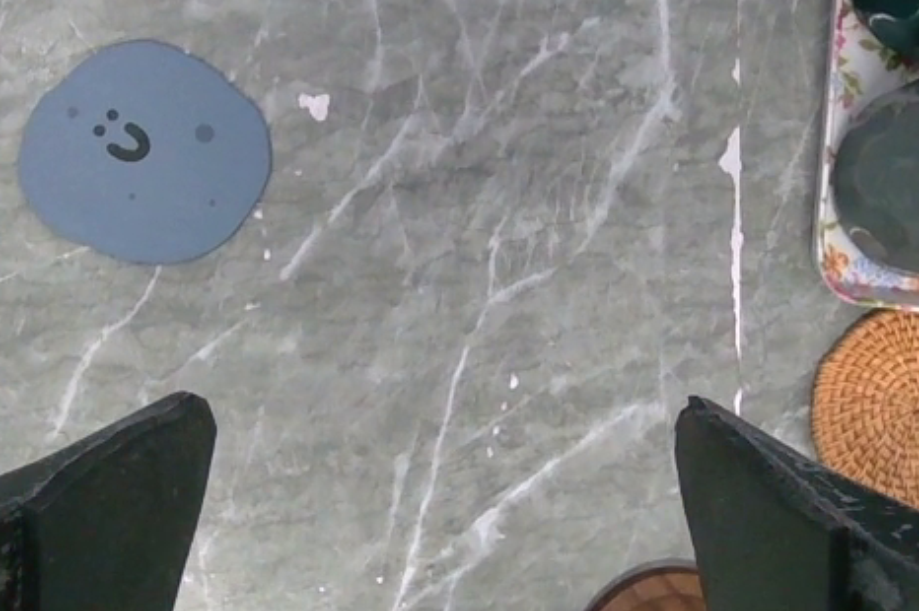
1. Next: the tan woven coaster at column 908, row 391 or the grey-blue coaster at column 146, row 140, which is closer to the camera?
The grey-blue coaster
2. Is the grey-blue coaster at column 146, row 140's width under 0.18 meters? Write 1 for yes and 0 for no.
1
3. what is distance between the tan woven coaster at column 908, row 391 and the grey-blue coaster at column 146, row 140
About 0.340 meters
